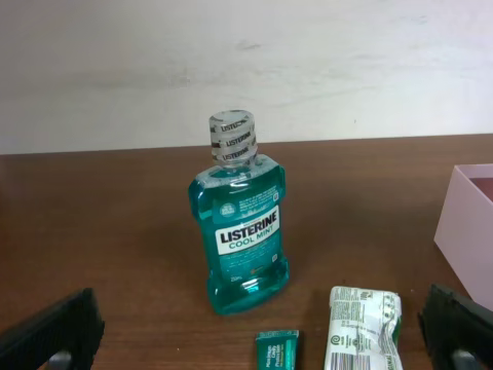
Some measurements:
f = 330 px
Looking at this frame, should the TCP go left to align with the teal mouthwash bottle?
A: Yes
B: No
A
How far off is the teal mouthwash bottle from whoever took this picture?
A: 85 millimeters
B: 238 millimeters
C: 120 millimeters
D: 169 millimeters
B
